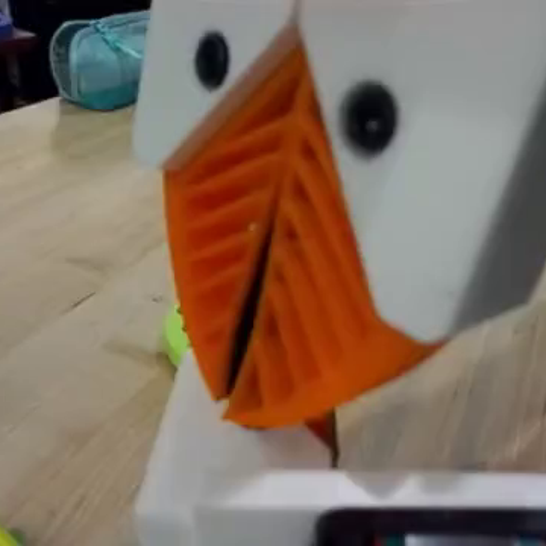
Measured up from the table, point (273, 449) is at 172 mm.
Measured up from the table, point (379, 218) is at 236 mm.
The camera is 270 mm above the table.
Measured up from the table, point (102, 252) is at 0 mm.
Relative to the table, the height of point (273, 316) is 206 mm.
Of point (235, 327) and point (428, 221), point (428, 221) is higher.
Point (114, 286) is 0 mm above the table.
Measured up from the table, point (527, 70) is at 257 mm.
